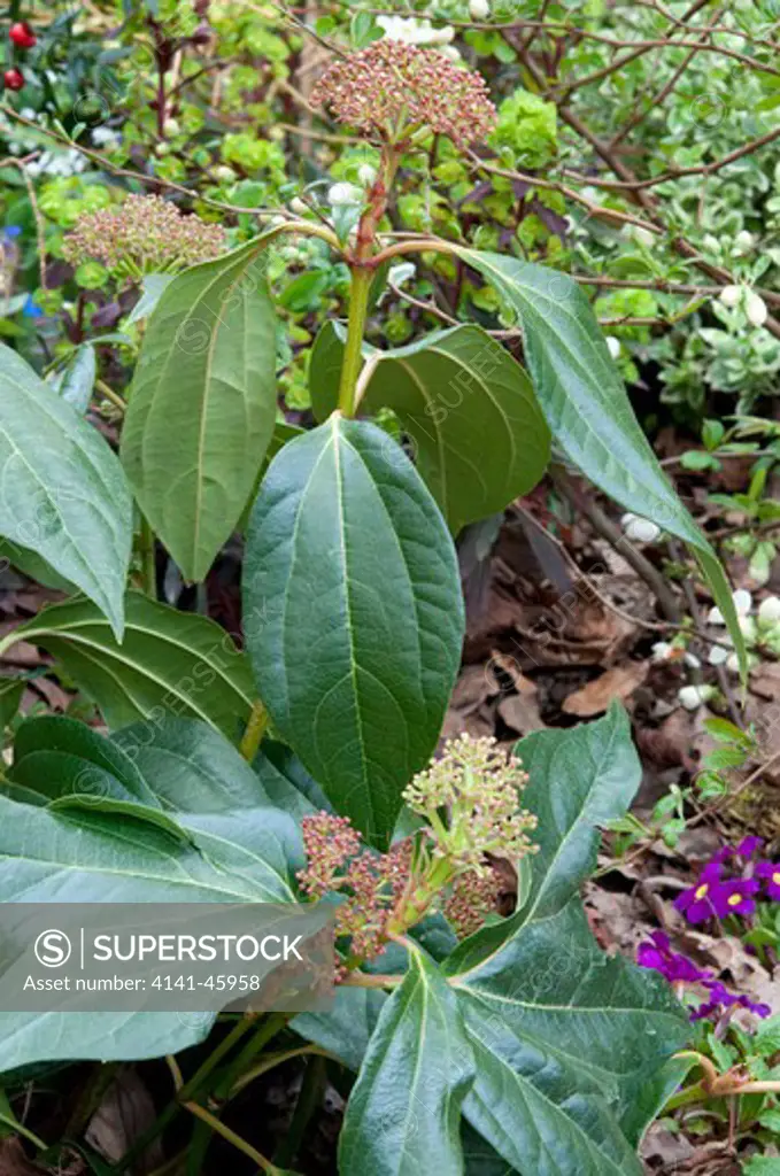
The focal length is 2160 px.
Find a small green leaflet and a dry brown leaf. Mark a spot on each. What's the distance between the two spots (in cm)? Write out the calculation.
Small green leaflet: pixel (353, 614), depth ~ 63.8 cm
Dry brown leaf: pixel (605, 689), depth ~ 103.2 cm
Offset in the image plane ~ 12.2 cm
Depth offset = 103.2 - 63.8 = 39.4 cm
Distance = sqrt(offset in the image plane**2 + depth offset**2) = sqrt(12.2**2 + 39.4**2) = 41.2 cm
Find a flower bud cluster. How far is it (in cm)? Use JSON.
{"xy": [406, 94], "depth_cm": 63.2}
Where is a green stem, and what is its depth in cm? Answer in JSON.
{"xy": [354, 339], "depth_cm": 66.3}
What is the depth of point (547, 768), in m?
0.706
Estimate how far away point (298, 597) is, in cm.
64.0
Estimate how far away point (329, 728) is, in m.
0.636
